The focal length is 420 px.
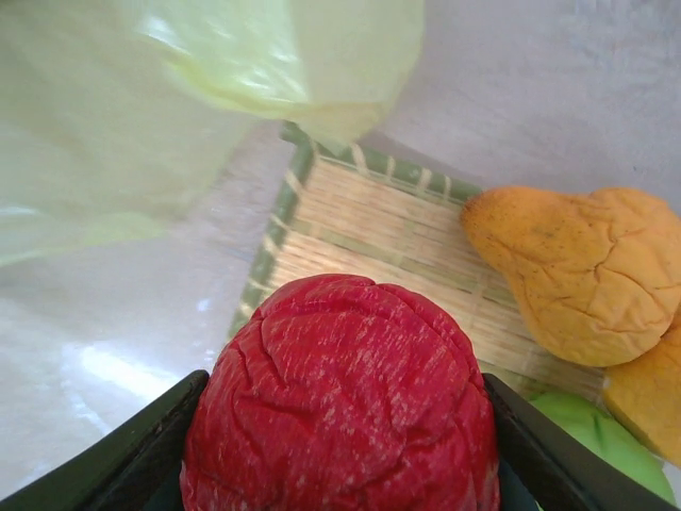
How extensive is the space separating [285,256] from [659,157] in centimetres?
19.0

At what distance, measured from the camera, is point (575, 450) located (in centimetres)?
6.5

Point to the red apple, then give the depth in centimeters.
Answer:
(341, 394), 7.0 centimeters

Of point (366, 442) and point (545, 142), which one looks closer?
point (366, 442)

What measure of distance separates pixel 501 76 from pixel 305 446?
0.207 meters

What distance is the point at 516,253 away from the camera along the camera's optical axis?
161 millimetres

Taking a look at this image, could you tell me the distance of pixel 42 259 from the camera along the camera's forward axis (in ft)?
0.725

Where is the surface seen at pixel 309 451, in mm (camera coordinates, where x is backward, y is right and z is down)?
(-65, -5, 31)

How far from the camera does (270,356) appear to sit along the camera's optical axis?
0.077 metres

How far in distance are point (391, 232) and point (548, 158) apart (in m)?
0.088

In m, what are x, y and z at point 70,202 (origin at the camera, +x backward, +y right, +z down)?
(-0.220, -0.142, -0.027)

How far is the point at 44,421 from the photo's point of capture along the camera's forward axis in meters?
0.219

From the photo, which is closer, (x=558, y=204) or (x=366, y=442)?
(x=366, y=442)

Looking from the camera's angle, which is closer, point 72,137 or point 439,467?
point 439,467

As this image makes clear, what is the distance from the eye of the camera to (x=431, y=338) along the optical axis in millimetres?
80

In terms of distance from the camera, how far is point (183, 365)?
0.216 metres

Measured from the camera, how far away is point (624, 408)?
154mm

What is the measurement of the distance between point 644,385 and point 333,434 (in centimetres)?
13.8
